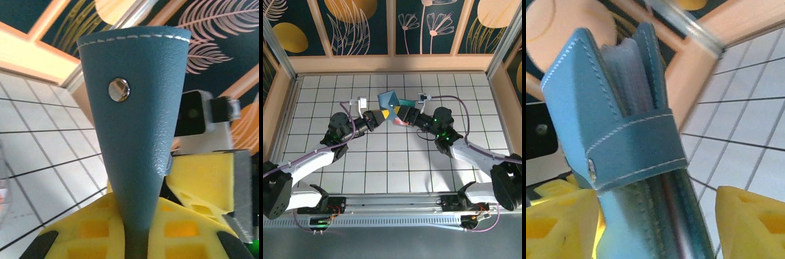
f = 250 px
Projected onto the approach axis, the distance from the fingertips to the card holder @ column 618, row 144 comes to 0.005m.
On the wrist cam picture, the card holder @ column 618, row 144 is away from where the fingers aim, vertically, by 0.022m up.
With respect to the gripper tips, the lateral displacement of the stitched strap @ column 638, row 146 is 0.006m left.
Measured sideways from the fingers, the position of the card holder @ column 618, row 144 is 0.013m left.
